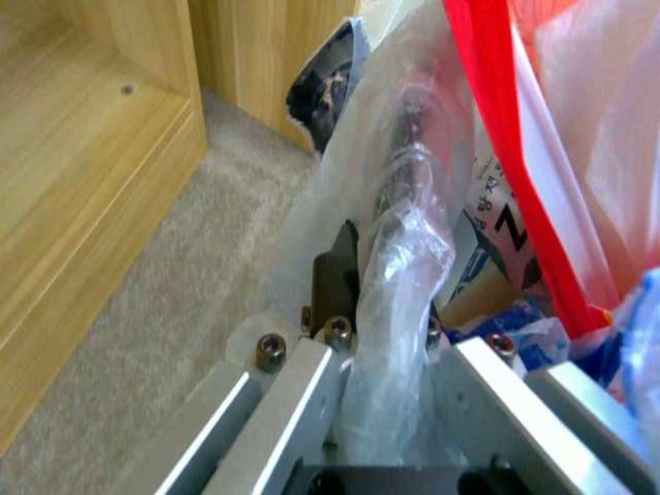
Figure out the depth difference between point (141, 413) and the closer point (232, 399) 280 millimetres
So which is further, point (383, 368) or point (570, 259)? Point (570, 259)
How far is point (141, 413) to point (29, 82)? 319 millimetres
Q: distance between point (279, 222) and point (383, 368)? 408 millimetres
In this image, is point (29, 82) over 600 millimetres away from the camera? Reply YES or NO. NO
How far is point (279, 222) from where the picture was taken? 488 millimetres
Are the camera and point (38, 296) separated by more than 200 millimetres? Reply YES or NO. YES
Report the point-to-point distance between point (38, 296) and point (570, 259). 399 millimetres
